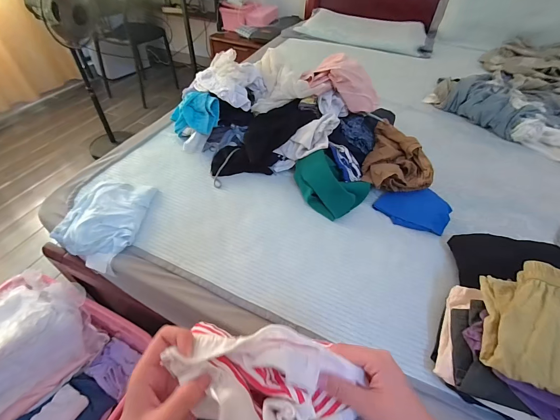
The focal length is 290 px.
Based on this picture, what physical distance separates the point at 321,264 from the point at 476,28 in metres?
1.821

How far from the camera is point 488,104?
997 millimetres

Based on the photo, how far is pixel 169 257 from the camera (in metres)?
0.637

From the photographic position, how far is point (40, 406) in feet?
2.494

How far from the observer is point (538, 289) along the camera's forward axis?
0.424 meters

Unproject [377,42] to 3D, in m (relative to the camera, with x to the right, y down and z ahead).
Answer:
(0.539, -0.926, 1.587)

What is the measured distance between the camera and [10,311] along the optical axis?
2.566 ft

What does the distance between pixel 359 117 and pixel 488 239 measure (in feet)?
1.594

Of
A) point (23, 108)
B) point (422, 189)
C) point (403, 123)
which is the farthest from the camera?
point (23, 108)

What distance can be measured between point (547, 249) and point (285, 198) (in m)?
0.592

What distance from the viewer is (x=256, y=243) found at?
0.676 m

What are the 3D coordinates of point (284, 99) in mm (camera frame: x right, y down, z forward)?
(12, -317, 823)

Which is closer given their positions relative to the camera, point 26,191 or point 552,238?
point 552,238

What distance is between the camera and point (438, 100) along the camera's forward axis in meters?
1.146

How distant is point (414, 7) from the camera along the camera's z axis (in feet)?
5.653

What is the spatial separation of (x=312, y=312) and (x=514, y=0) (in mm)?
1969

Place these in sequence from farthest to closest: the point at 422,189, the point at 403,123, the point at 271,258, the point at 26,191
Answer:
the point at 26,191 → the point at 403,123 → the point at 422,189 → the point at 271,258

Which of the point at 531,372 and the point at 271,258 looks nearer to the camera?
the point at 531,372

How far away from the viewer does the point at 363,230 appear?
69.3cm

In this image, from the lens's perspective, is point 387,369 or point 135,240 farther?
point 135,240

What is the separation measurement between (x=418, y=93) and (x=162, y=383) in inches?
53.46

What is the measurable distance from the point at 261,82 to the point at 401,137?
43.4 cm

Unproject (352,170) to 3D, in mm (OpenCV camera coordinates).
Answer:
(198, -108, 789)
